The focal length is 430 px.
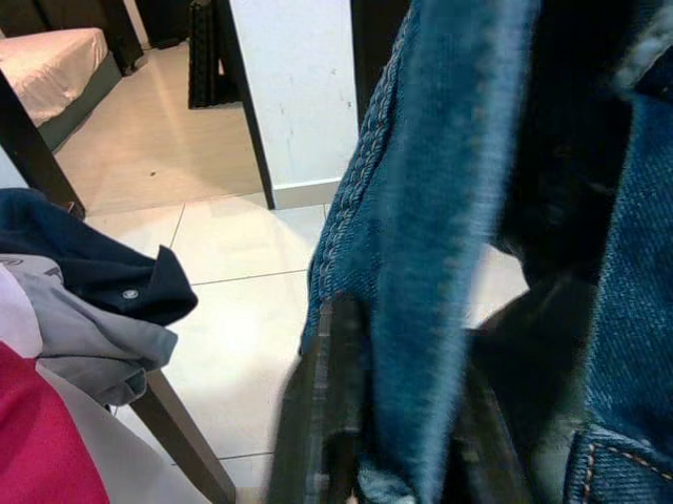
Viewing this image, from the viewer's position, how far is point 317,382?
0.063 m

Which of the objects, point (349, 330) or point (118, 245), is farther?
point (118, 245)

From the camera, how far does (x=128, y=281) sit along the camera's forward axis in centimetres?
36.8

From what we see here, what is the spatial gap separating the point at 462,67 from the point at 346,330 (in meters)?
0.046

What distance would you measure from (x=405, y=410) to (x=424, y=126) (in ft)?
0.144

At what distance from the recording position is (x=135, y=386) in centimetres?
36.4

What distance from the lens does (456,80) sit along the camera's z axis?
2.48 inches

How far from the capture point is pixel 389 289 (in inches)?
2.73

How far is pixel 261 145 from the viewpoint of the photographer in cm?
131.2

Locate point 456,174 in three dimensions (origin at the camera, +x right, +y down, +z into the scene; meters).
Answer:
(0.018, -0.011, 0.062)

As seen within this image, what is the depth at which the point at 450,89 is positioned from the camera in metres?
0.064

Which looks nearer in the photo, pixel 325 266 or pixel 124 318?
pixel 325 266

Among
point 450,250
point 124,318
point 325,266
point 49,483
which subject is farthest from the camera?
point 124,318

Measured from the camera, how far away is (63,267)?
13.36 inches

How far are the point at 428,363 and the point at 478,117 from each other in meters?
0.037

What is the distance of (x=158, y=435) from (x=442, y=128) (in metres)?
0.653

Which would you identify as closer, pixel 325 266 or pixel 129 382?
pixel 325 266

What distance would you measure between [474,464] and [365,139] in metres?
0.084

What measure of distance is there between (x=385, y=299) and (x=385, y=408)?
1.7 cm

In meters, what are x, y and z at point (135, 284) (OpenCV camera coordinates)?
(-0.175, 0.031, 0.371)

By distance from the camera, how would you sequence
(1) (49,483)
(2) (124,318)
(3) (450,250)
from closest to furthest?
(3) (450,250), (1) (49,483), (2) (124,318)

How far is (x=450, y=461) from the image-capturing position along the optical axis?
6.2 cm

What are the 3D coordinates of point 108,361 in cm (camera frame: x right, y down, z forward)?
(-18.0, 9.0, 33.8)
